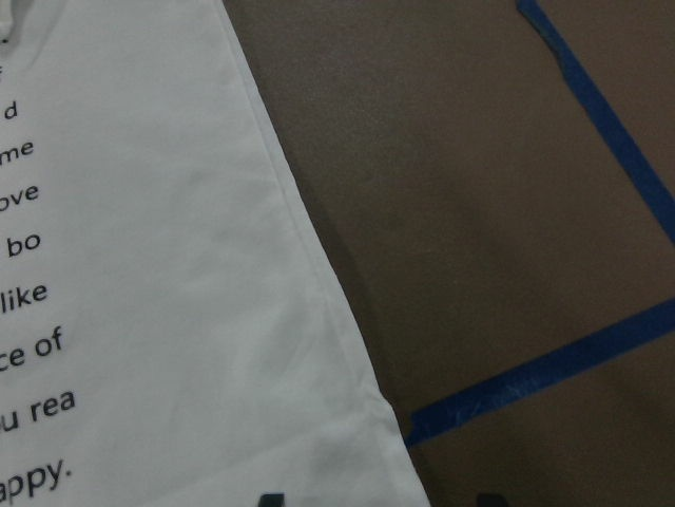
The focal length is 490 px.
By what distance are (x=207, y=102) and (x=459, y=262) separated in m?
0.126

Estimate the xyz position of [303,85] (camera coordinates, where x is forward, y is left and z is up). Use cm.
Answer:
(21.2, 1.5, 7.3)

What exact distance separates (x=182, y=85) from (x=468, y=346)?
6.41 inches

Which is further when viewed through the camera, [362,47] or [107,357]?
[362,47]

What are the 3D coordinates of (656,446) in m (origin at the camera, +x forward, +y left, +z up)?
(0.158, -0.103, -0.063)

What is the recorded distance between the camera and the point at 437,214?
0.619 feet

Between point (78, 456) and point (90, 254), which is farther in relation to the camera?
point (90, 254)

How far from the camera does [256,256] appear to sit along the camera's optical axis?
18.7cm

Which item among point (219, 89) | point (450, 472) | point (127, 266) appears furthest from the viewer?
point (219, 89)

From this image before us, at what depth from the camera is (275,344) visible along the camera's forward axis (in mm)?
175

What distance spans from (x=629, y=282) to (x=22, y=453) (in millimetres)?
225

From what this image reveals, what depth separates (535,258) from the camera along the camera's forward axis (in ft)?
0.591

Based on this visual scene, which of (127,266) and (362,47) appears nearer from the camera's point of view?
(127,266)

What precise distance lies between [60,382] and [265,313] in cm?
8.0

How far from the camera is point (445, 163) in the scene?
0.195 m

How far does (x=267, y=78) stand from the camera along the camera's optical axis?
21.5 cm

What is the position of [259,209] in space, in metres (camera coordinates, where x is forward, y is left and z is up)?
(0.193, 0.031, 0.017)

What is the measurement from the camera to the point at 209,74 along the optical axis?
0.707ft

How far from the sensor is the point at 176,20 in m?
0.226

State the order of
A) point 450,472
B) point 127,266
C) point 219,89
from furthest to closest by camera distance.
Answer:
point 219,89
point 127,266
point 450,472

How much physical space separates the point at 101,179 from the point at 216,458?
12.3cm

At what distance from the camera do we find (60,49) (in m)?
0.228
